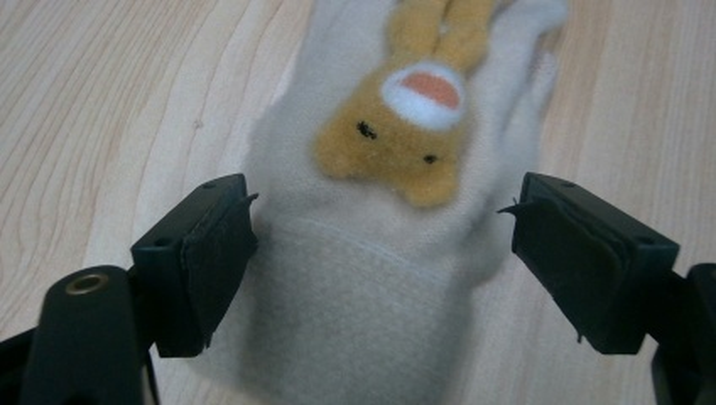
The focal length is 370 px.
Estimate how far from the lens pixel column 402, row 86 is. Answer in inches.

3.5

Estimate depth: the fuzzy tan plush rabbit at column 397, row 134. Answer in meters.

0.091

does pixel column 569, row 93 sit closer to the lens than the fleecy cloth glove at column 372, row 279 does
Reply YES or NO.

NO.

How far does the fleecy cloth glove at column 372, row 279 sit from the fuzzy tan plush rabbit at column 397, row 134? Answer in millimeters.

38

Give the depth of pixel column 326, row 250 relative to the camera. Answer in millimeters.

99

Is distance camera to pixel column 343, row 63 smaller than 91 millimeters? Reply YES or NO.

NO.

